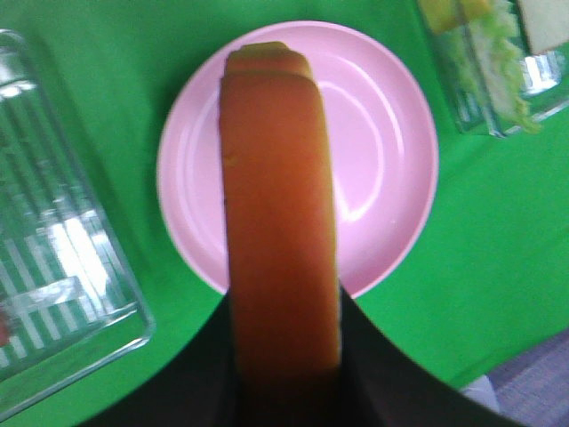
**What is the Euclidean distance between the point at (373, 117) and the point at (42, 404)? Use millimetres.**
Roughly 310 millimetres

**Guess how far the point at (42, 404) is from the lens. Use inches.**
Roughly 11.6 inches

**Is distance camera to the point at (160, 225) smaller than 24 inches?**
Yes

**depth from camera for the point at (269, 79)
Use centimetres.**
Roughly 7.1 centimetres

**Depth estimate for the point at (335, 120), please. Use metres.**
Roughly 0.341 metres

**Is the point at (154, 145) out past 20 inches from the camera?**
No

